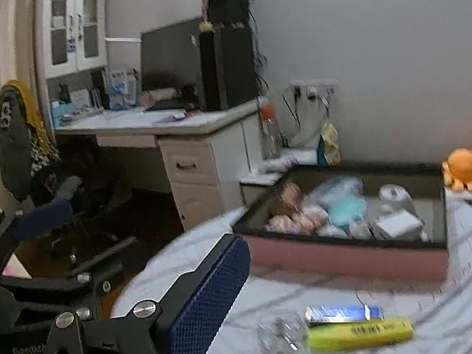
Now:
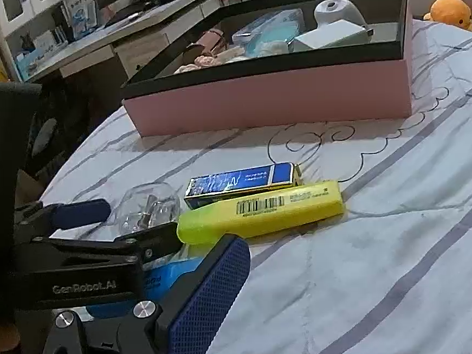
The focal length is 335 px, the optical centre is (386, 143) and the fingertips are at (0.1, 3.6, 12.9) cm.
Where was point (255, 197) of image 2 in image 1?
[361, 325]
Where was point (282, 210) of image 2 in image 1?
[379, 333]
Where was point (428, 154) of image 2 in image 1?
[458, 306]
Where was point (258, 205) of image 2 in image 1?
[364, 330]
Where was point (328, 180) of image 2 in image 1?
[402, 318]
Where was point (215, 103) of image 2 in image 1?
[315, 257]
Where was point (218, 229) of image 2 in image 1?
[338, 340]
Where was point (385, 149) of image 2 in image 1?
[433, 302]
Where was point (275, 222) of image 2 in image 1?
[375, 339]
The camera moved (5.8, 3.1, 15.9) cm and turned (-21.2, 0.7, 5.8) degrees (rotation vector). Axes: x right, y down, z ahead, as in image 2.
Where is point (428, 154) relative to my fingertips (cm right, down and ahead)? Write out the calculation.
Same point in image 1: (458, 306)
Lens distortion: too large to triangulate
Depth ~ 20.5 cm
Right of the camera = (x - centre x) * depth / focal length = (428 - 386) * 20.5 / 335 = 2.6 cm
Down from the camera = (y - centre y) * depth / focal length = (154 - 143) * 20.5 / 335 = 0.7 cm
From the fingertips = (right, down, depth) - fingertips = (2.6, 0.7, 20.5) - (0.1, 3.6, 12.9) = (2.5, -2.9, 7.6) cm
Between the fingers? no
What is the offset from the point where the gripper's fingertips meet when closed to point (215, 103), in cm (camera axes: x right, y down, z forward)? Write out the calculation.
Same point in image 1: (315, 257)
Lens distortion: too large to triangulate
Depth ~ 24.7 cm
Right of the camera ~ -14.0 cm
Down from the camera ~ -3.3 cm
From the fingertips = (right, down, depth) - fingertips = (-14.0, -3.3, 24.7) - (0.1, 3.6, 12.9) = (-14.1, -6.9, 11.8) cm
Between the fingers? no
